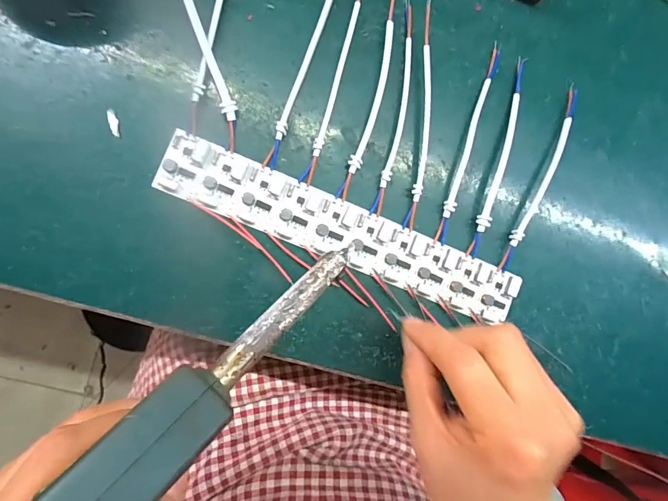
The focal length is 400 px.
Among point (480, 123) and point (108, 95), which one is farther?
point (480, 123)

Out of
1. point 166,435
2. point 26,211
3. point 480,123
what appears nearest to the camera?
point 166,435

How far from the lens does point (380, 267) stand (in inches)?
10.20

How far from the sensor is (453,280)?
26.9cm

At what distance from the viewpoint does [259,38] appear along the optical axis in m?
0.248

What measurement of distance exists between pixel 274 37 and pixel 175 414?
0.219 metres

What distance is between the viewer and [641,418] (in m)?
0.297

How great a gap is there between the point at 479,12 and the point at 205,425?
0.293 m

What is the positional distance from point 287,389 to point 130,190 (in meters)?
0.204

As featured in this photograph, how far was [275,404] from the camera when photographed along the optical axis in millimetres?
354

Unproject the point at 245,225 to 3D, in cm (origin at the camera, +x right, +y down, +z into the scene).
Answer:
(-5.4, -1.5, 24.4)

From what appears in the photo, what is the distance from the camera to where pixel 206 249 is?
0.245m

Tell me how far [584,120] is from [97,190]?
0.320 m

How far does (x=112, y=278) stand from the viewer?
0.762 ft

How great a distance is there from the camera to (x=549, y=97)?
0.281m

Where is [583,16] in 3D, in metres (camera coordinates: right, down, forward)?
(0.174, -0.163, 0.281)

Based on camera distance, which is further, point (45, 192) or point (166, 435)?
point (45, 192)

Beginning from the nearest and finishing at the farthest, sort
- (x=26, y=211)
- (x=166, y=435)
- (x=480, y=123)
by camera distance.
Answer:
(x=166, y=435), (x=26, y=211), (x=480, y=123)

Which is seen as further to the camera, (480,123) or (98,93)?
(480,123)

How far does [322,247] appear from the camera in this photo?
9.94 inches

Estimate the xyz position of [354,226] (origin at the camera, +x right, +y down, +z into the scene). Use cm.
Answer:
(1.3, -1.5, 25.7)

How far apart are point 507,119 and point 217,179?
19.7 cm

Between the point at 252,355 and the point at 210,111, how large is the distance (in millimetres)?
151
